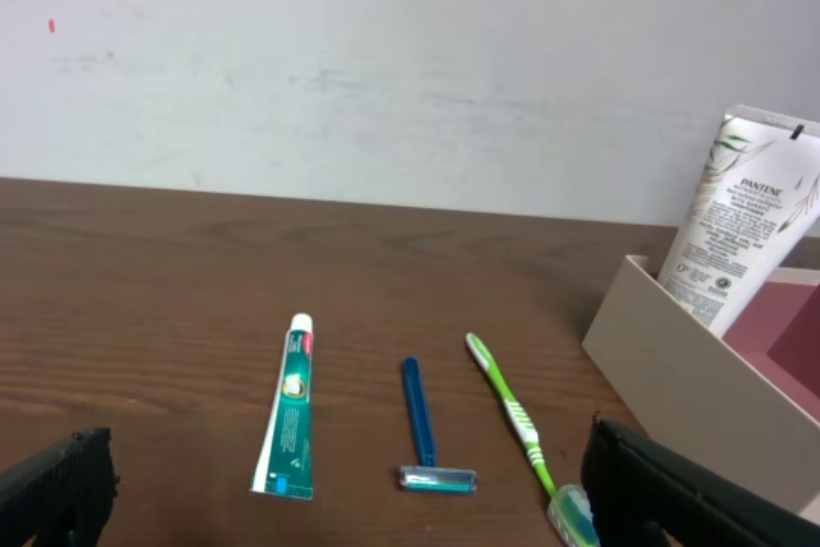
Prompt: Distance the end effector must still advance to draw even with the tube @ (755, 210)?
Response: 0.21 m

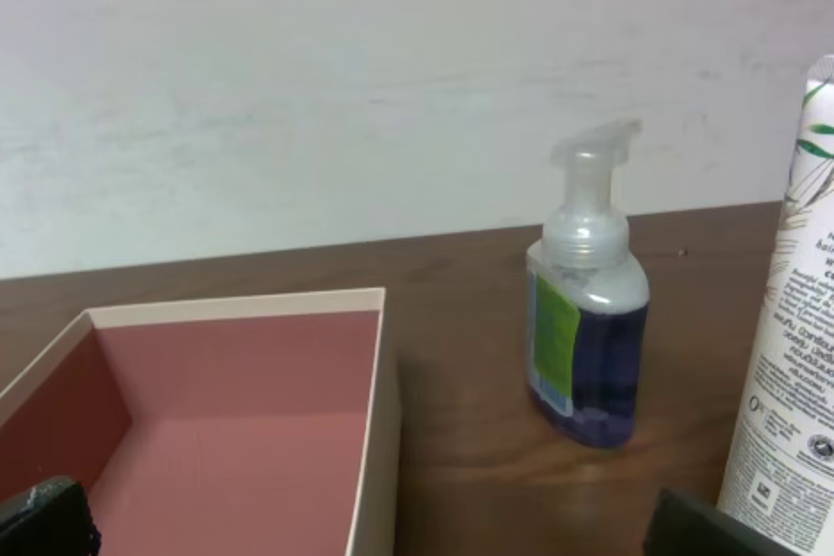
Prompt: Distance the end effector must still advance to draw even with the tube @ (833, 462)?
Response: 0.07 m

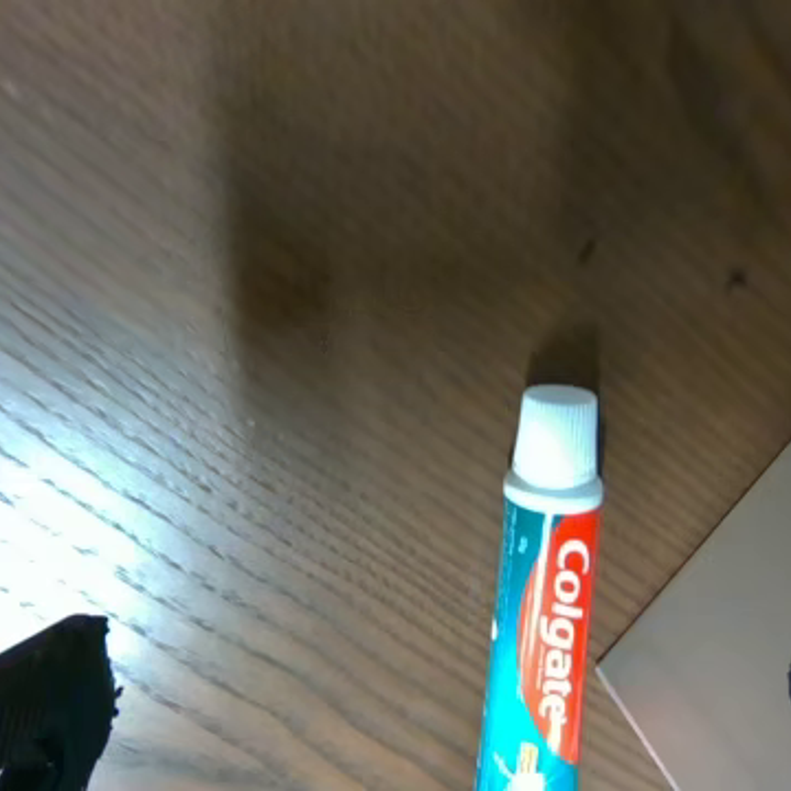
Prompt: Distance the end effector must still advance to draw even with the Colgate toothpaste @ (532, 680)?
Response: 0.04 m

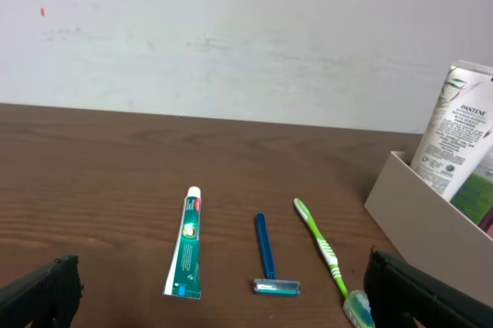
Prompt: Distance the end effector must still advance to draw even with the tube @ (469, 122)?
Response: 0.22 m

